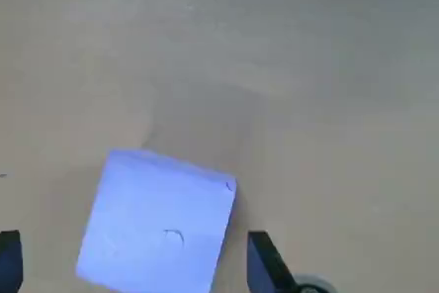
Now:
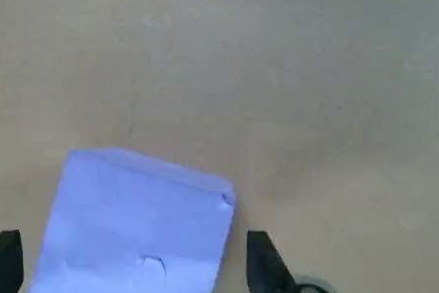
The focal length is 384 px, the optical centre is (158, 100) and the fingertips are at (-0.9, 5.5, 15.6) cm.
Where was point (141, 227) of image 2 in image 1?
[164, 208]
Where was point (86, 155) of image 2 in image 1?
[123, 154]
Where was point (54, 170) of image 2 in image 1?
[95, 168]
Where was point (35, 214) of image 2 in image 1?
[79, 202]
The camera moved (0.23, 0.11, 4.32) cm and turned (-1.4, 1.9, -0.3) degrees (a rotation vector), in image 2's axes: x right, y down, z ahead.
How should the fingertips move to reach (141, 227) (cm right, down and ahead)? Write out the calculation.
Match in image 1: (164, 208)
Lens distortion: small
Corrected for the turn = (164, 208) rotated by (1.4, -1.9, 0.3) degrees = (151, 198)
Parallax in y = 198 - 227 = -29 px
Pixels from centre = 198 - 100 = 98 px
Depth = (focal length * move down - pixels from centre * move ahead) / parallax = (384 * 0.11 - 98 * 4.32) / (-29) = (42.24 - 423.36) / (-29) = -381.12 / (-29) = 13.1 cm
Right of the camera = (x - centre x) * depth / focal length = (141 - 158) * 13.1 / 384 = -0.6 cm
Down from the camera = (y - centre y) * depth / focal length = (227 - 100) * 13.1 / 384 = 4.3 cm
From the fingertips = (right, down, depth) - fingertips = (-0.6, 4.3, 13.1) - (-0.9, 5.5, 15.6) = (0.3, -1.2, -2.5) cm
Between the fingers? maybe
